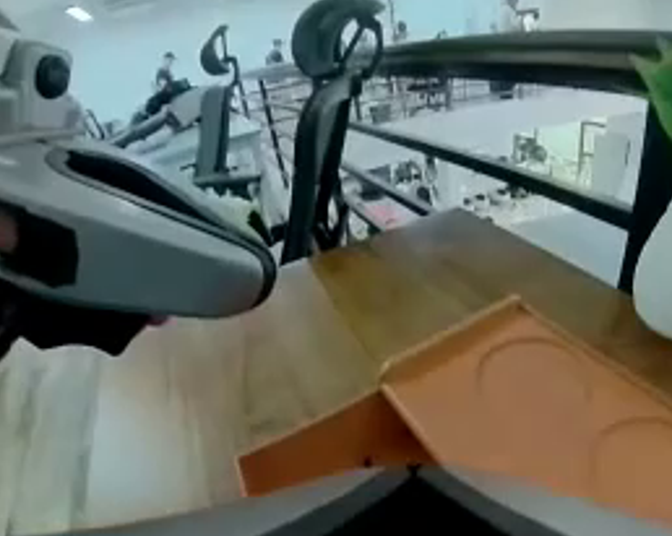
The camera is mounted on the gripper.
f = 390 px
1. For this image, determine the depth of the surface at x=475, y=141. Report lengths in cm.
Looking through the camera, the surface at x=475, y=141 is about 529.8 cm away.
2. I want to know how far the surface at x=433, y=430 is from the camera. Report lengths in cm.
The surface at x=433, y=430 lies at roughly 24.1 cm from the camera.
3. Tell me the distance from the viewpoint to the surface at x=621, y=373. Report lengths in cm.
The range from the camera to the surface at x=621, y=373 is 22.4 cm.
